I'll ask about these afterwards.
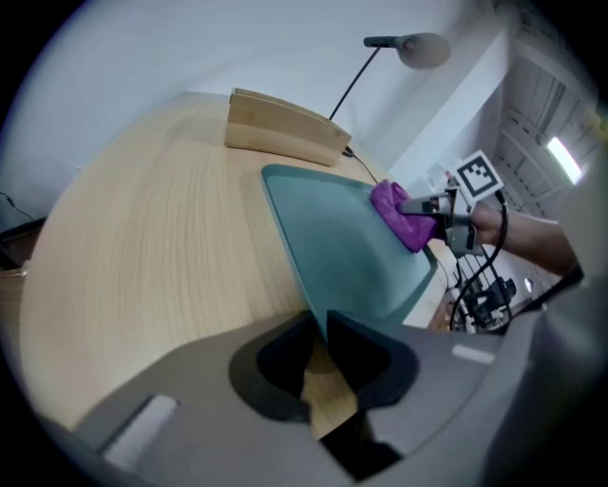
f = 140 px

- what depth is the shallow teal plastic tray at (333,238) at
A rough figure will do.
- 0.17 metres.
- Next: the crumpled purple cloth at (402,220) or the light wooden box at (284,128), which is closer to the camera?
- The light wooden box.
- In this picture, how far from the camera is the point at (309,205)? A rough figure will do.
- 0.18 metres.
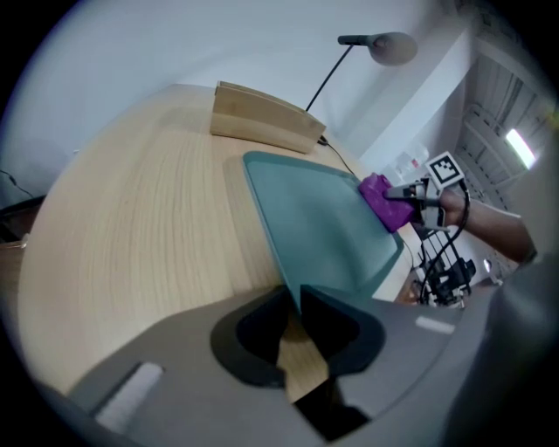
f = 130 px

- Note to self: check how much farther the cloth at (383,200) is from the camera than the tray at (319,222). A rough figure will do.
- 0.09 metres.
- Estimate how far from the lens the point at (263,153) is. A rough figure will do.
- 0.19 metres.
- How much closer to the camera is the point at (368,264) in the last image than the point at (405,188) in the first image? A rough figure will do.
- 1.04 metres.
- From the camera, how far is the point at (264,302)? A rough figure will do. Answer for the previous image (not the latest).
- 0.10 metres.
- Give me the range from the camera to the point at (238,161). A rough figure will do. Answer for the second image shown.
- 0.17 metres.
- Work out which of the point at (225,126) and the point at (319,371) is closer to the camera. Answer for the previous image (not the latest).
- The point at (319,371).
